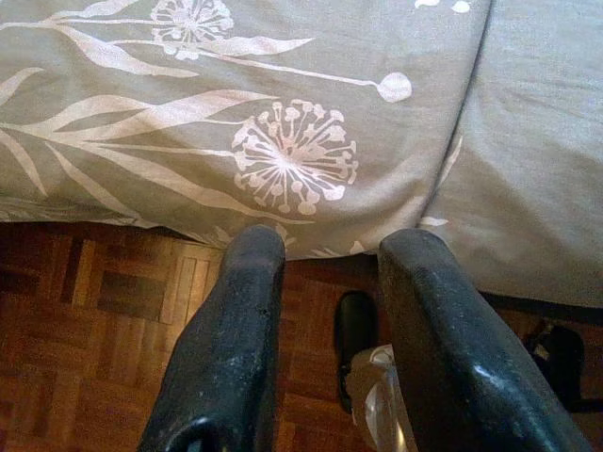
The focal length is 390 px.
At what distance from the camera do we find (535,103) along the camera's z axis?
0.798ft

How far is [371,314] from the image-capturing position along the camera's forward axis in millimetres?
656

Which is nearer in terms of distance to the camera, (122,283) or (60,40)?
(60,40)

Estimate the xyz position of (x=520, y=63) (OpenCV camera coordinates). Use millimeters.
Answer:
(145, -106, 247)

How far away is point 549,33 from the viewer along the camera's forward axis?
9.69 inches

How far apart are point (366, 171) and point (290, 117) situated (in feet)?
0.207

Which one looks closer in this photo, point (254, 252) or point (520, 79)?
point (254, 252)

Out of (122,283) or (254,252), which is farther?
(122,283)

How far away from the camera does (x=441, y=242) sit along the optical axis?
0.093 m

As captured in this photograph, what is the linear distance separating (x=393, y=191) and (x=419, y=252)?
0.179m

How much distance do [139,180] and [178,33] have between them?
109 mm

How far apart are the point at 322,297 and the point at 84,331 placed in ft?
1.506

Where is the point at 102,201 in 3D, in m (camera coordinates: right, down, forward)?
(-0.157, -0.019, 0.306)

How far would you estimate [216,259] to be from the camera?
709mm

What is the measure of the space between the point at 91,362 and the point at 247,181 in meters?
0.648

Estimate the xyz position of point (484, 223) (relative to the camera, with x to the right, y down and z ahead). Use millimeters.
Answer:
(127, -1, 259)

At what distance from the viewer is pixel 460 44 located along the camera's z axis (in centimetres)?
24.9

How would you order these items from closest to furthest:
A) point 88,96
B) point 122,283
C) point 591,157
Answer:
point 591,157, point 88,96, point 122,283

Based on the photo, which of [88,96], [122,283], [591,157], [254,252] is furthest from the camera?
[122,283]

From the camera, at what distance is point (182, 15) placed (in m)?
0.270

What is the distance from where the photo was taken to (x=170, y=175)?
278mm

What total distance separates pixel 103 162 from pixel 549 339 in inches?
28.60

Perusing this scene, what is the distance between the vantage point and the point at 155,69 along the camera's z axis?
269 mm
